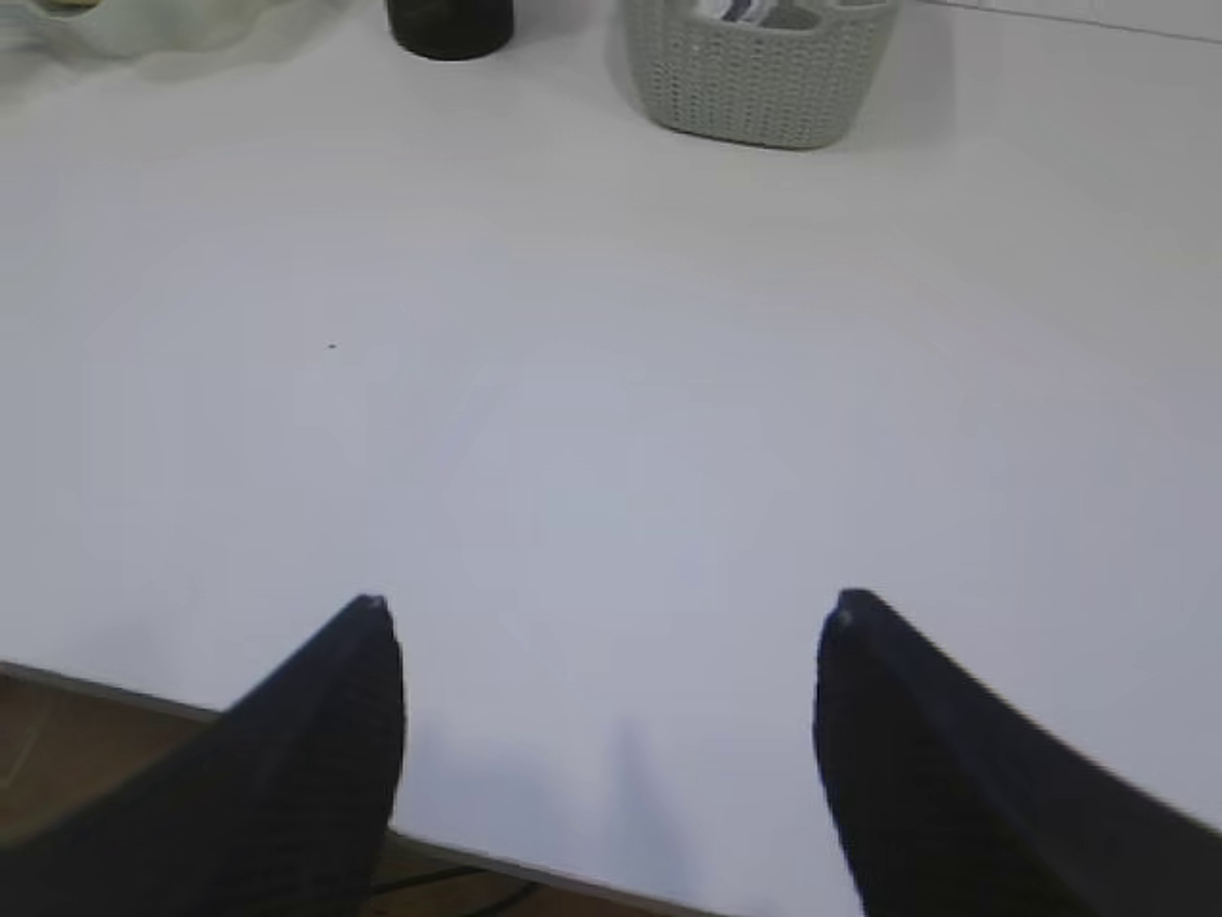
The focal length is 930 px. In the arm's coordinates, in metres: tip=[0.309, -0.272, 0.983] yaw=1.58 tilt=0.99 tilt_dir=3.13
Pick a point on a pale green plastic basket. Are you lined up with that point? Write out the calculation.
Pale green plastic basket: pixel (728, 81)
Spot straight below the gripper: (576, 862)
Gap right in the picture ≈ 0.079 m
Gap up in the picture ≈ 0.379 m
Picture right, in the arm's axes = (cos(yaw), sin(yaw)) = (cos(1.58), sin(1.58)) = (-0.009, 1.000)
Picture up, in the arm's axes = (-sin(yaw), cos(yaw)) = (-1.000, -0.009)
Move = gap right · picture right + gap up · picture up = 0.079 · (-0.009, 1.000) + 0.379 · (-1.000, -0.009) = (-0.380, 0.076) m
Target = tip + move = (0.309, -0.272) + (-0.380, 0.076) = (-0.071, -0.196) m
Distance to move = √((-0.380)² + 0.076²) = 0.388 m
Lined up (within 0.02 m)? 0.388 ≥ 0.02, so no
